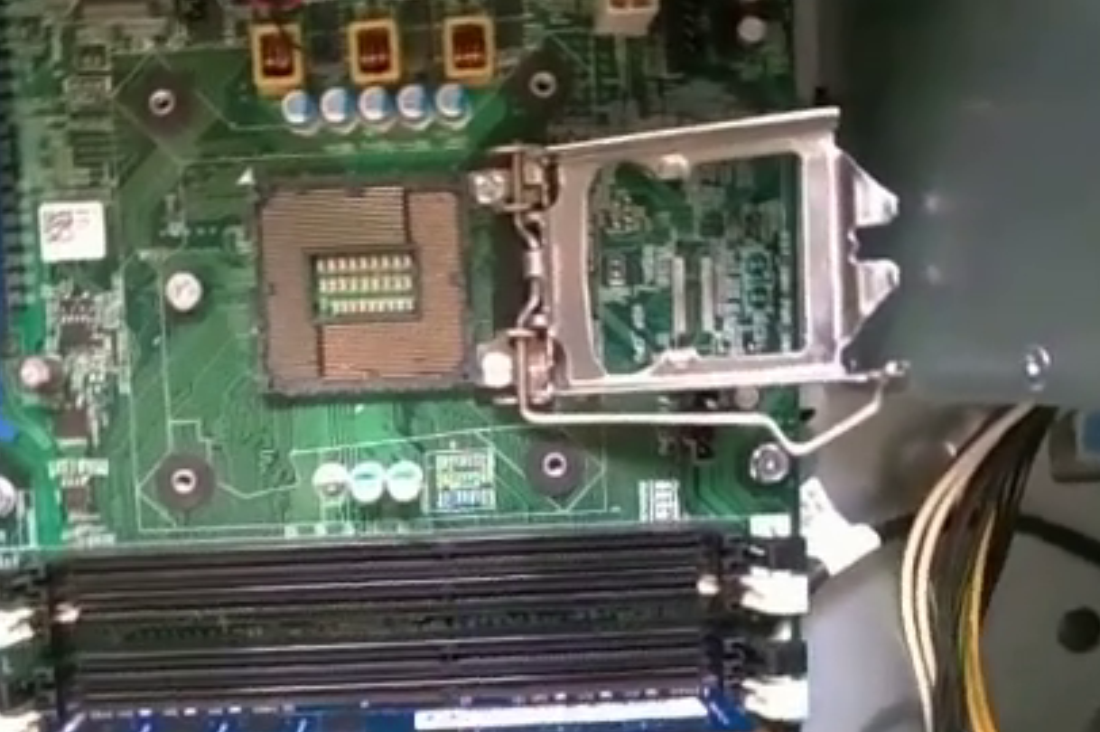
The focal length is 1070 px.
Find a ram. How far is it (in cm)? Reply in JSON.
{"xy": [234, 727], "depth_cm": 20.6}
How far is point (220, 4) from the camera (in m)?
0.208
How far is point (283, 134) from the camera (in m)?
0.211
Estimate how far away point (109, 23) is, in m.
0.209
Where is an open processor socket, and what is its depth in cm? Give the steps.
Position in the image: (369, 288)
Opposite edges: (360, 186), (367, 392)
Span in the image = √((367 − 360)² + (392 − 186)²) = 206 px
Real span ≈ 4.0 cm
Depth = focal length × real span ÷ span in the image = 1070 × 4.0 ÷ 206 = 20.8 cm
